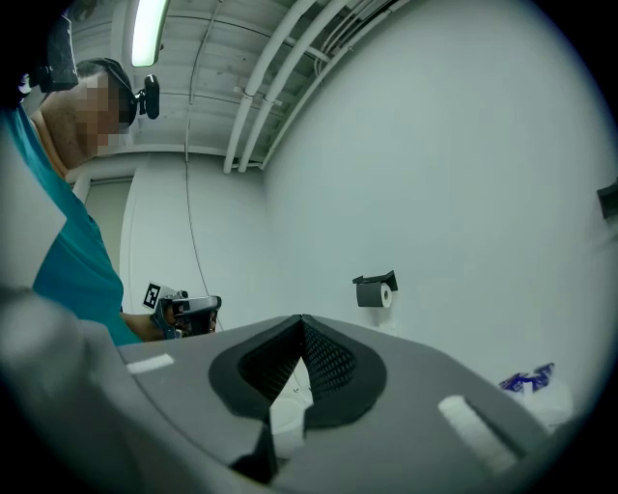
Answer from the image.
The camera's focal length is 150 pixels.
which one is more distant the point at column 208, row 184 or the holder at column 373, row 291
The point at column 208, row 184.

